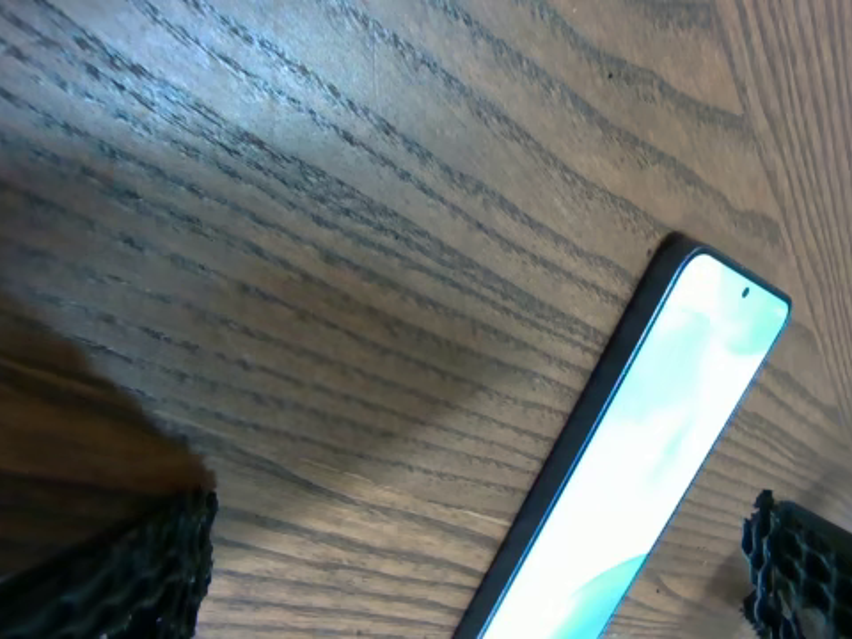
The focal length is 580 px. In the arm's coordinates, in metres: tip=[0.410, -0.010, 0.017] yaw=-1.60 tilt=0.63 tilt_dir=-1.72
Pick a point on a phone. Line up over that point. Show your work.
Phone: at (702, 325)
Spot straight below the gripper: (394, 429)
Offset right in the picture ~ 0.087 m
Offset up in the picture ~ 0.000 m
Picture right, in the arm's axes = (cos(yaw), sin(yaw)) = (cos(-1.60), sin(-1.60)) = (-0.029, -1.000)
Picture up, in the arm's axes = (-sin(yaw), cos(yaw)) = (1.000, -0.029)
Move = offset right * picture right + offset up * picture up = 0.087 * (-0.029, -1.000) + 0.000 * (1.000, -0.029) = (-0.003, -0.087) m
New position = tip + move = (0.410, -0.010) + (-0.003, -0.087) = (0.407, -0.097) m
Distance to move = sqrt((-0.003)**2 + (-0.087)**2) = 0.087 m
Lined up before moving (within 0.02 m)? 0.087 >= 0.02, so no
